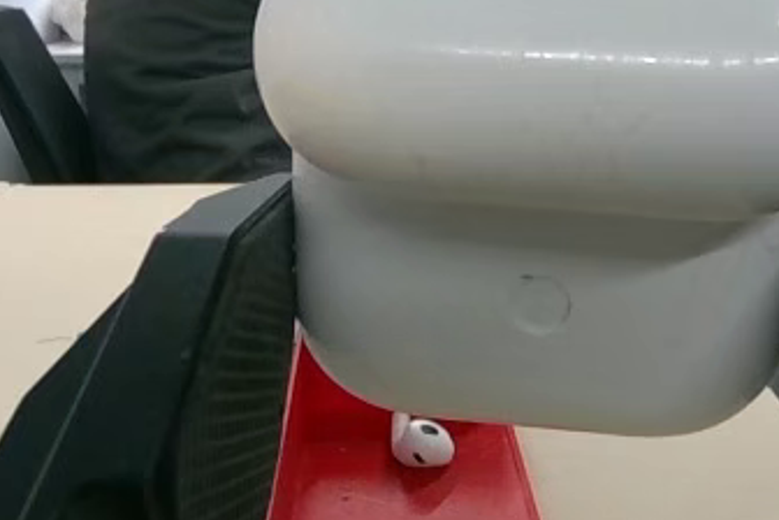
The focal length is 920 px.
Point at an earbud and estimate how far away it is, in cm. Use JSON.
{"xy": [423, 444], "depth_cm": 32.7}
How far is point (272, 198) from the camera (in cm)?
9.3
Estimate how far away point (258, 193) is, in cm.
9.3
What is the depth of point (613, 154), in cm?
7.7
